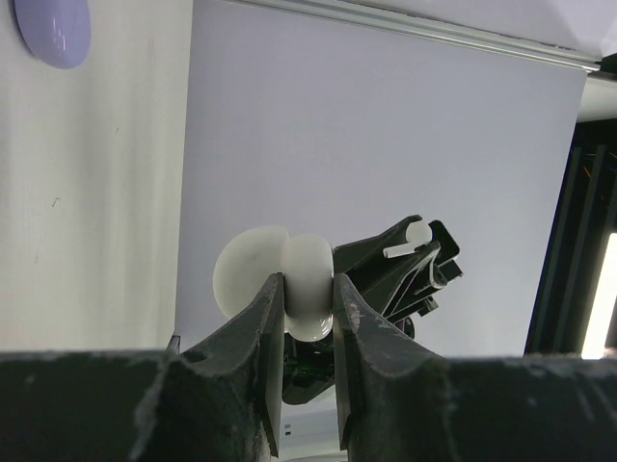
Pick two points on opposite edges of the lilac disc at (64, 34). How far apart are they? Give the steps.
Physical span ≈ 3.6 cm
Edge pixels: (21, 34), (91, 34)
Span in pixels = 91 − 21 = 70 px
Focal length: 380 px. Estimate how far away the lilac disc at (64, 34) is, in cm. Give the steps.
Distance = focal length × physical span ÷ span in pixels = 380 × 3.6 ÷ 70 = 19.5 cm
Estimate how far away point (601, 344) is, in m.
1.89
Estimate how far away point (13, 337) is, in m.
0.19
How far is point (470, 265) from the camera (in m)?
0.95
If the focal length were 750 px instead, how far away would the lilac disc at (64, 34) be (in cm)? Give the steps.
Distance = focal length × physical span ÷ span in pixels = 750 × 3.6 ÷ 70 = 38.6 cm
